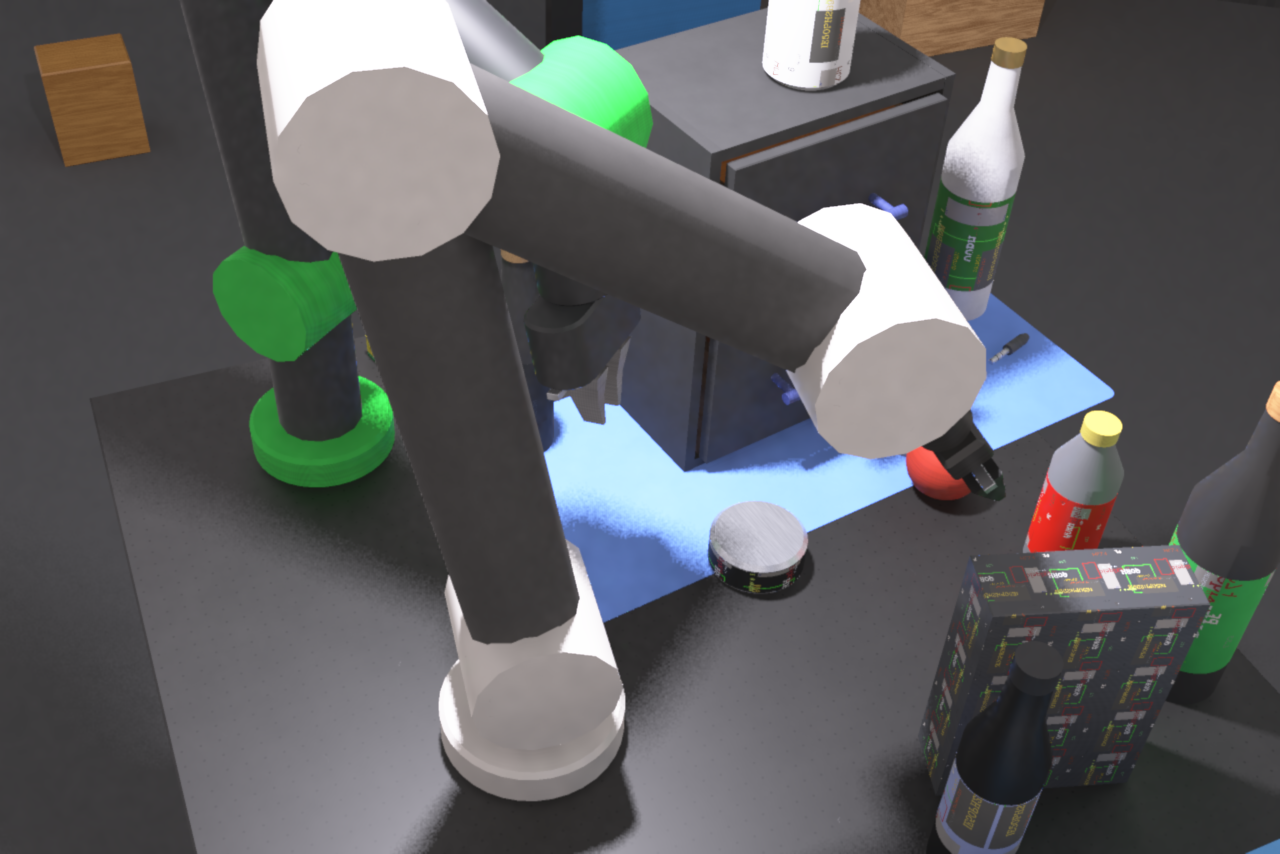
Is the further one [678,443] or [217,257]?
[217,257]

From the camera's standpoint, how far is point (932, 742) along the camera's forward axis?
109.0cm

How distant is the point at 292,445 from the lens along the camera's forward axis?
1.293m

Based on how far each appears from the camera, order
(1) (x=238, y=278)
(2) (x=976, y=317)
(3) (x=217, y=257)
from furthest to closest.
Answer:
(3) (x=217, y=257), (2) (x=976, y=317), (1) (x=238, y=278)

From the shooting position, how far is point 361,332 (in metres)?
2.855

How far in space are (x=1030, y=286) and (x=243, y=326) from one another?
7.213ft

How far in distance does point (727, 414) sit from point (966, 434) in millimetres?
356

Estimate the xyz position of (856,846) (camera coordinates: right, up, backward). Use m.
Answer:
(0.159, -0.308, -1.053)

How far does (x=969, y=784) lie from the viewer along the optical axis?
956 millimetres

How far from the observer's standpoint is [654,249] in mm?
772

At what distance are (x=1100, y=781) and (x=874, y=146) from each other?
538mm

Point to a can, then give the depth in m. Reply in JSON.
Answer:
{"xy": [757, 547], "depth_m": 1.223}

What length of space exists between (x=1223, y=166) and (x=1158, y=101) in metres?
0.314

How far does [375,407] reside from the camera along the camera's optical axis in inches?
52.57

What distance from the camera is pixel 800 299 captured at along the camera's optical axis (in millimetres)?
815

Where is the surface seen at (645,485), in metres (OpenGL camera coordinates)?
(0.005, -0.054, -1.322)

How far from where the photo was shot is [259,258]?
1.160m

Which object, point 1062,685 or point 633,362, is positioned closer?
point 1062,685
